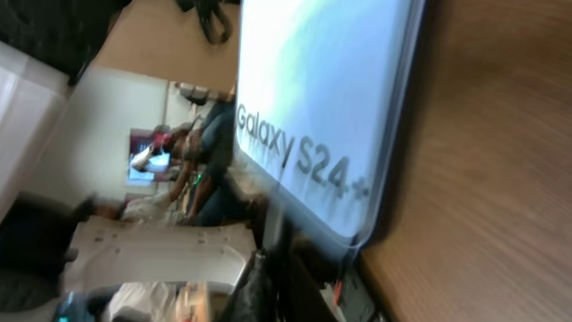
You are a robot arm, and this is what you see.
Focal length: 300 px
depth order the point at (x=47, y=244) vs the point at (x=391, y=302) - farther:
the point at (x=391, y=302)
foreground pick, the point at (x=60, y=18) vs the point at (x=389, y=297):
the point at (x=60, y=18)
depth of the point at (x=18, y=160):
213 mm
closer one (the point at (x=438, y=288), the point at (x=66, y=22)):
the point at (x=66, y=22)
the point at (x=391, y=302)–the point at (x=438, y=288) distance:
77 mm
